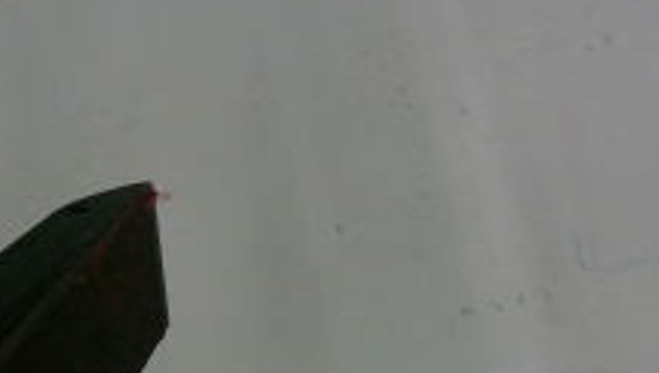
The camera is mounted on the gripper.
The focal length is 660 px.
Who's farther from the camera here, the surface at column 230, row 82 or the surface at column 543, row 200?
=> The surface at column 230, row 82.
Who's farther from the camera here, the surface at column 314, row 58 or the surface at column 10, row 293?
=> The surface at column 314, row 58.
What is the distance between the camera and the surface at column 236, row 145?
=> About 31.2 cm.
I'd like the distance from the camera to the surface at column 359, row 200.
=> About 29.5 cm.
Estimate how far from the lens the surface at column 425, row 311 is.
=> About 28.7 cm.
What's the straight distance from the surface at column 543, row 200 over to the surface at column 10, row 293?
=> About 23.5 cm.
